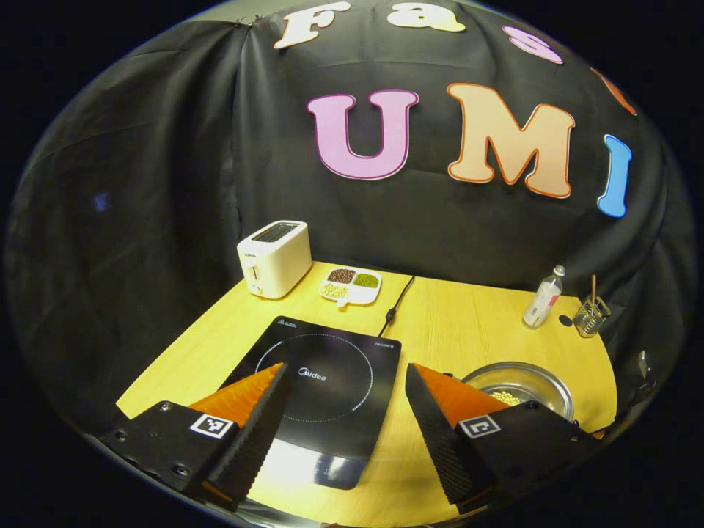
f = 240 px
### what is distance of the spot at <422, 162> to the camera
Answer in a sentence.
The spot at <422, 162> lies at roughly 49.8 centimeters from the camera.

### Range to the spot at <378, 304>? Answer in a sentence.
The range from the camera to the spot at <378, 304> is 56.0 centimeters.

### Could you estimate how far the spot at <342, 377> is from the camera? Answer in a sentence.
The spot at <342, 377> is at a depth of 33.5 centimeters.

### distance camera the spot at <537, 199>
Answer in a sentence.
The spot at <537, 199> appears at a camera distance of 42.5 centimeters.

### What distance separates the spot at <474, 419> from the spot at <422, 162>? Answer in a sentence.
The distance separating the spot at <474, 419> and the spot at <422, 162> is roughly 56.8 centimeters.

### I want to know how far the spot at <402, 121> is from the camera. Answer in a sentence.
Looking through the camera, the spot at <402, 121> is about 45.5 centimeters away.

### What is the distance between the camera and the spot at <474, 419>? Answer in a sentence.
Along the camera's viewing axis, the spot at <474, 419> is 6.5 centimeters out.

